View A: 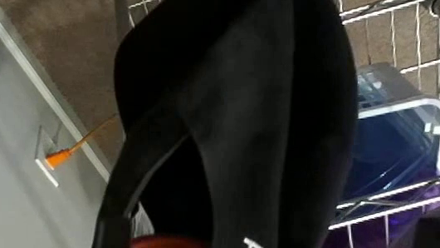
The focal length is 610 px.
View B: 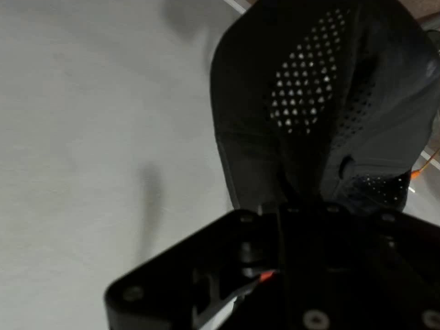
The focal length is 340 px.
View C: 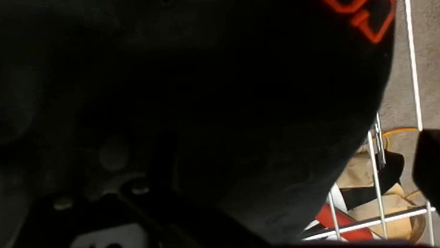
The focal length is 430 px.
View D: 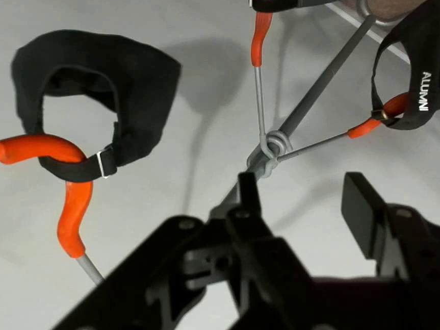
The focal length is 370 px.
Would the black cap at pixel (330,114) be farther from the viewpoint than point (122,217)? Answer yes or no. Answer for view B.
no

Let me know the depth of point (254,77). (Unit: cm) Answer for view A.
about 28.7cm

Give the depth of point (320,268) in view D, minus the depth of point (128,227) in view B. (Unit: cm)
16.5cm

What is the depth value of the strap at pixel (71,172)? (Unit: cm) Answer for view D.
about 27.0cm

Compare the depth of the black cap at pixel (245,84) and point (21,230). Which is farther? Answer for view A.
point (21,230)

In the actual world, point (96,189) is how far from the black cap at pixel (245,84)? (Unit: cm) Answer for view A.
about 122.9cm

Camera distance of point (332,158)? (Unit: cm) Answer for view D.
about 95.9cm

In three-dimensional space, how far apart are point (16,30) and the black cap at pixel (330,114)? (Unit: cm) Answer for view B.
about 75.8cm

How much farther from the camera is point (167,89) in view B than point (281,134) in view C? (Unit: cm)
66.4cm

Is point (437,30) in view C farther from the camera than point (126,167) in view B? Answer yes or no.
yes

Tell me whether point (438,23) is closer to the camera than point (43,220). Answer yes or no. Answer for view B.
no

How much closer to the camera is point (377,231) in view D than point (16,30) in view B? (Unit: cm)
56.5cm

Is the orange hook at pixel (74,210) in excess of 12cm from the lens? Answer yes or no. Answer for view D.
yes

